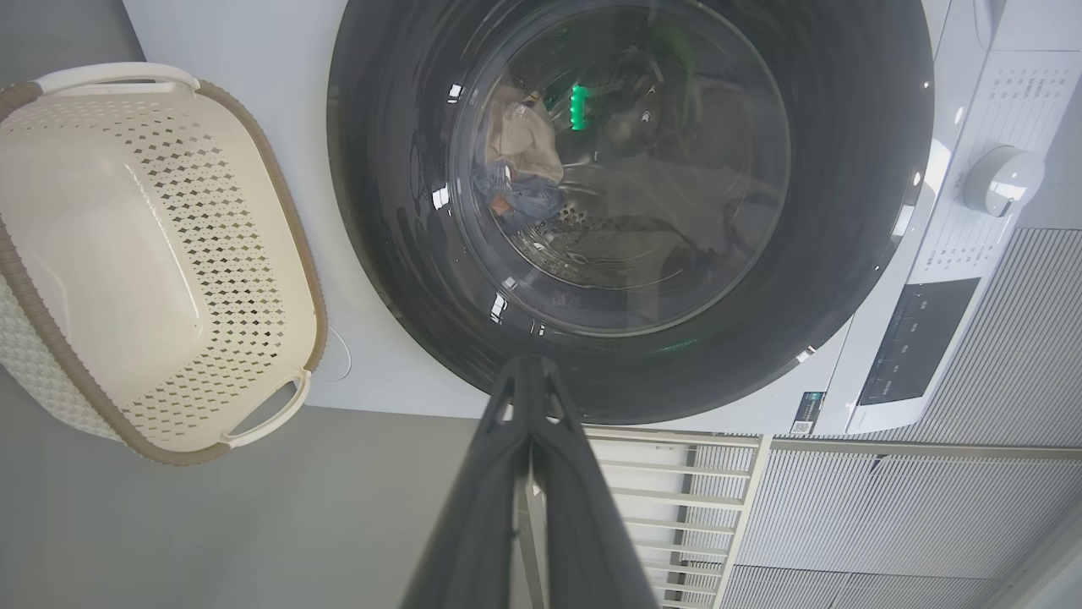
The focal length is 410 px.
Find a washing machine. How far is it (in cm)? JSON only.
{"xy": [685, 195], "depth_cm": 35.7}
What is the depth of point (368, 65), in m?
0.304
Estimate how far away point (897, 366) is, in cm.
39.2
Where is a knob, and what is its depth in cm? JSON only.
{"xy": [997, 195], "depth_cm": 29.9}
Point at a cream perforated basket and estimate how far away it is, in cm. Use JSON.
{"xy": [163, 326], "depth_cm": 40.8}
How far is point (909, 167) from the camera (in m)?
0.281
